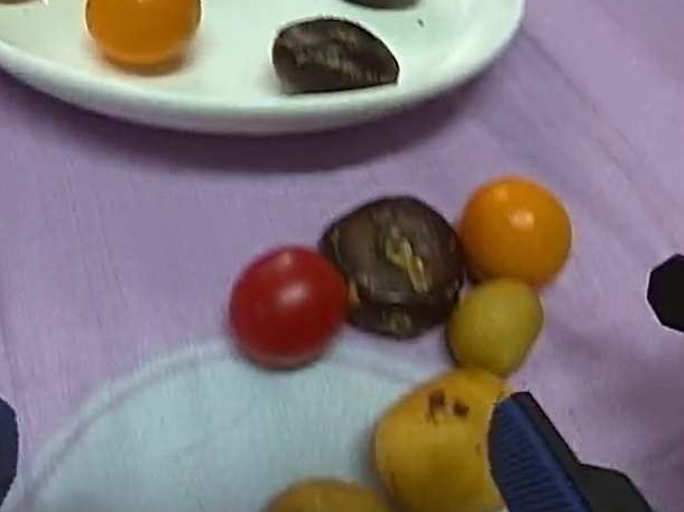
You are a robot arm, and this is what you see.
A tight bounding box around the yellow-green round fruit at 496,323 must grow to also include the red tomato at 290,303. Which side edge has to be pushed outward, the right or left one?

left

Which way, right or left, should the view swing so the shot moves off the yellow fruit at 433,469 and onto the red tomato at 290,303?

left

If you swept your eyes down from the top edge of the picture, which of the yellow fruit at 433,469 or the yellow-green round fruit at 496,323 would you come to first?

the yellow-green round fruit

